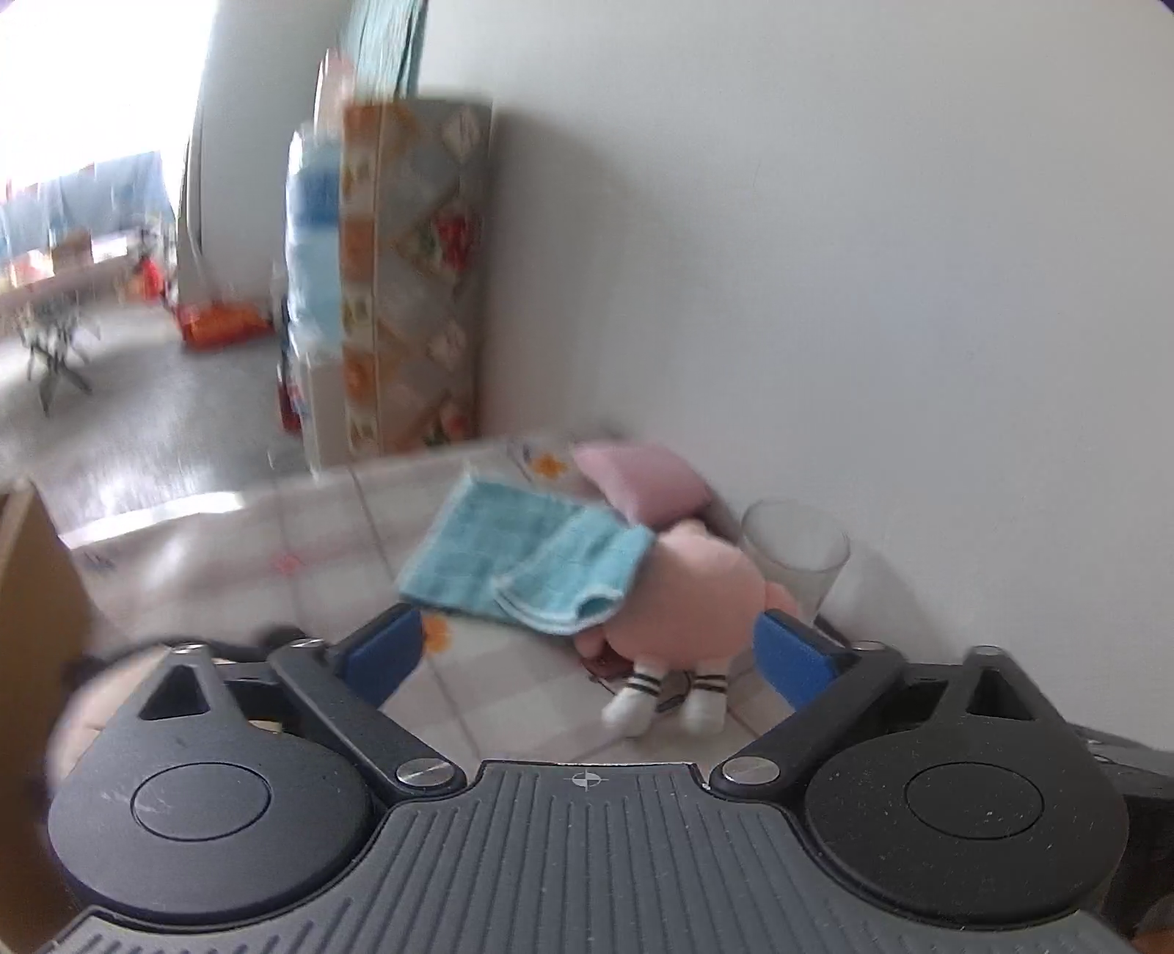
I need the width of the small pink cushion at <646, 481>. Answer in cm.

9.7 centimeters

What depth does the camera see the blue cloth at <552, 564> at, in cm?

38.5 centimeters

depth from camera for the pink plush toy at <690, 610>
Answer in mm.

296 millimeters

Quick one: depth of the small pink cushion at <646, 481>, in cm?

45.8 centimeters

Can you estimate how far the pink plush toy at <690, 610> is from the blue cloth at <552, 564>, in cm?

12.2 centimeters

